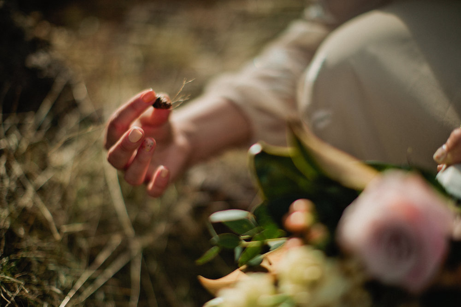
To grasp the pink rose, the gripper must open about 70 mm.
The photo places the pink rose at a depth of 197 mm.
